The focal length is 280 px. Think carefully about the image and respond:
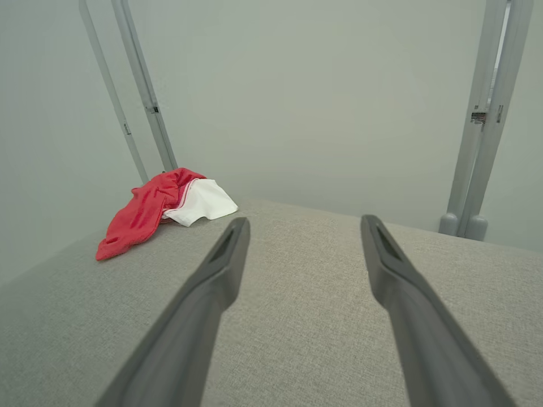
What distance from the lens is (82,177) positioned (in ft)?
2.667

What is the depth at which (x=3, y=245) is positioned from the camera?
674mm

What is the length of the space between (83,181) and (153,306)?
645 millimetres

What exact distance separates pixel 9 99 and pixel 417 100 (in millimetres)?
906

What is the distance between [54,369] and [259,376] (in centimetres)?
21.8

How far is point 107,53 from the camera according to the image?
0.835 meters

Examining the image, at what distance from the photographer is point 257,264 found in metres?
0.369

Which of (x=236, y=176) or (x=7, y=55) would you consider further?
(x=236, y=176)

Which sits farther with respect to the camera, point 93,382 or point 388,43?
point 388,43

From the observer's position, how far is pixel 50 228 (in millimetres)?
756

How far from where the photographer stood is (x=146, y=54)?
2.934ft

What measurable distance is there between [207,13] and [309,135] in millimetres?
406

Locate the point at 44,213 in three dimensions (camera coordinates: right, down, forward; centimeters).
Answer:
(-57.5, 2.5, 74.1)

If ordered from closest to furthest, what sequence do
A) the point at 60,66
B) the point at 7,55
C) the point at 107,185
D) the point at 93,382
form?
the point at 93,382, the point at 7,55, the point at 60,66, the point at 107,185

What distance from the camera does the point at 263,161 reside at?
84.4cm

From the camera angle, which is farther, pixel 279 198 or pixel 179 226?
pixel 279 198

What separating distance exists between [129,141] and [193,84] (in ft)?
0.924

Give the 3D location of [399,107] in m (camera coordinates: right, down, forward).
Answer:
(0.277, -0.209, 0.579)

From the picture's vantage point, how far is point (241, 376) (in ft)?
0.806

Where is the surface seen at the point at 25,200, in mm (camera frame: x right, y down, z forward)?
(-594, -8, 706)

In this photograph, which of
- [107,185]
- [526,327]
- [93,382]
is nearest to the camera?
[526,327]

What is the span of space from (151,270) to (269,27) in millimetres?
590

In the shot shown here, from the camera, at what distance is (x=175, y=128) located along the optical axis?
0.976m
